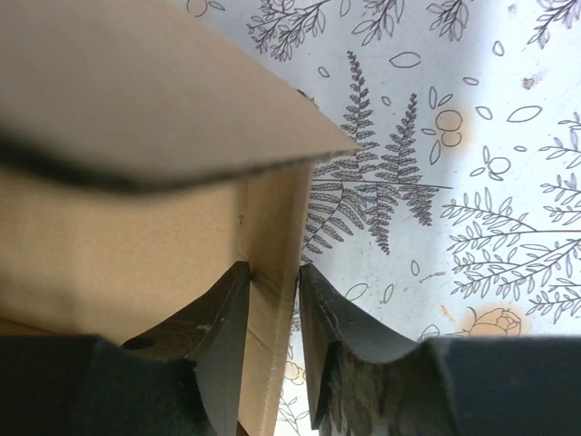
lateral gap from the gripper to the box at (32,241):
122 mm left
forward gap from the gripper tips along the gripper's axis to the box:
37 mm
